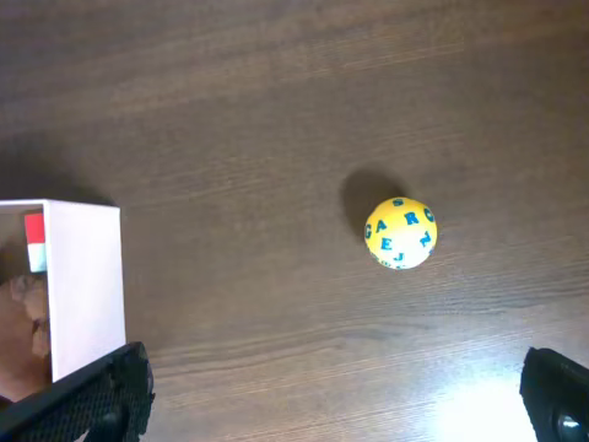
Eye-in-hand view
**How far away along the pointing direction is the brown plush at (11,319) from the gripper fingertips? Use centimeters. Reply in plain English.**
The brown plush at (11,319) lies ahead of the gripper tips, along the gripper axis, by 18.7 cm.

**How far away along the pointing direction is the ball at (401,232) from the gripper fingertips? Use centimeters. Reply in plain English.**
The ball at (401,232) lies ahead of the gripper tips, along the gripper axis, by 23.5 cm.

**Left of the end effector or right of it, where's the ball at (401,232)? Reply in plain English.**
To center on the ball at (401,232), the arm must translate right.

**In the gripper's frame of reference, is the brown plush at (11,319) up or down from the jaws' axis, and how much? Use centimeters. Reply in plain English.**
The up/down move of the end effector in its own frame that lines it up with the brown plush at (11,319) is 13.9 cm down.

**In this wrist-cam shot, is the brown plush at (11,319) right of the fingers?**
No.

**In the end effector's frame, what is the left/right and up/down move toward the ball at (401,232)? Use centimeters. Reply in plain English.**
The in-plane displacement from the gripper axis to the ball at (401,232) amounts to 4.9 cm right and 8.1 cm down.

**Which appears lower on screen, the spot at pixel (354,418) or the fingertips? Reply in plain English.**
The spot at pixel (354,418) is lower in the shot.

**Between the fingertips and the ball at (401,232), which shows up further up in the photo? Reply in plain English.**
The ball at (401,232) is further up in the photo.

